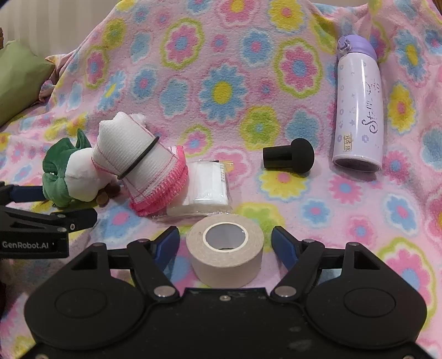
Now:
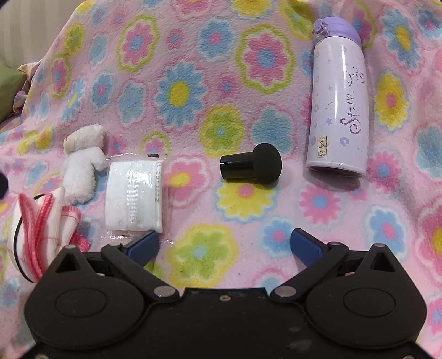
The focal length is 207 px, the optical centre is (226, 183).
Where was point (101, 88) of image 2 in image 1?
[143, 81]
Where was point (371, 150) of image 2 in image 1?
[385, 149]
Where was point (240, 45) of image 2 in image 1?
[278, 54]
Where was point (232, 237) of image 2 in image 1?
[279, 212]
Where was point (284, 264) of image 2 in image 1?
[323, 234]
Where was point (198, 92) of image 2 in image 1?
[240, 92]
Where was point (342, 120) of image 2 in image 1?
[363, 121]
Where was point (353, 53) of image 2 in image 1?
[371, 67]
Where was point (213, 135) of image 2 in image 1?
[252, 131]
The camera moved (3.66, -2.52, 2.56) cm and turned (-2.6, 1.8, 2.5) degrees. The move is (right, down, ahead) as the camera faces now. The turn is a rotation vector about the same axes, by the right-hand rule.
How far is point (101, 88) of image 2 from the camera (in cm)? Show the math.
Same point in image 1: (143, 81)
Lens distortion: too large to triangulate
Depth by eye ~ 22.6 cm
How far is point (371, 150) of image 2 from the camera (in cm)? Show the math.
Same point in image 1: (385, 149)
Lens distortion: too large to triangulate
Depth by eye ~ 17.6 cm
